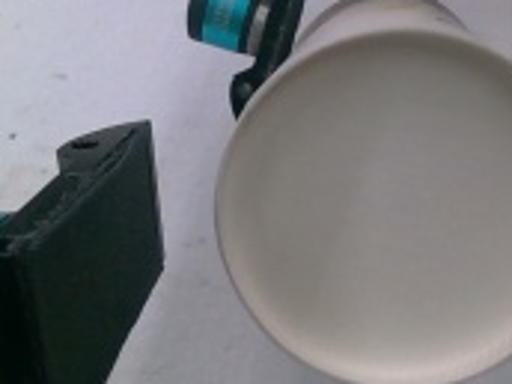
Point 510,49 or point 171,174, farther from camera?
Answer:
Point 510,49 is farther.
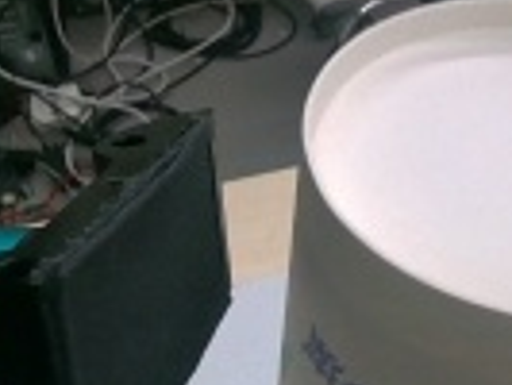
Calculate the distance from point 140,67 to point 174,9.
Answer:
Approximately 17.1 cm.
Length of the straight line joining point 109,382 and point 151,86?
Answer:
~141.1 cm
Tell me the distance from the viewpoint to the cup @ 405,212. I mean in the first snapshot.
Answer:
Around 8.6 cm.
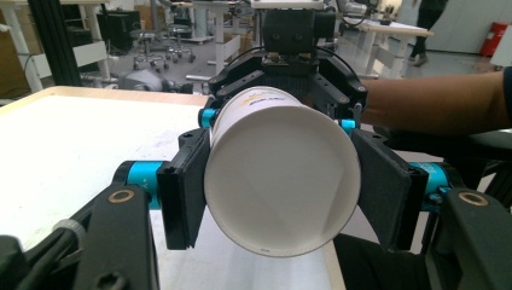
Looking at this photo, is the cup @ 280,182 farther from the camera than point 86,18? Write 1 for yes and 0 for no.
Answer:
0
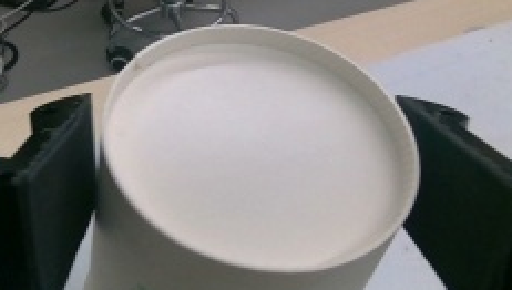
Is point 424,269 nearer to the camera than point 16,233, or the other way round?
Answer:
It looks like point 16,233 is nearer.
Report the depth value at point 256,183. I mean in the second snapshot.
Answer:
36.8 cm.
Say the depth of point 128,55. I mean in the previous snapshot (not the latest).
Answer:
That's 364.0 cm.
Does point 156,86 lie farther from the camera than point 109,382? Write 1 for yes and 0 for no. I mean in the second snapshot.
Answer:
1
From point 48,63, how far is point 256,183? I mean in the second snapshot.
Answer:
Straight line: 114.0 cm.
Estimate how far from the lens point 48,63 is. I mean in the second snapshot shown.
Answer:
Estimated at 144.3 cm.
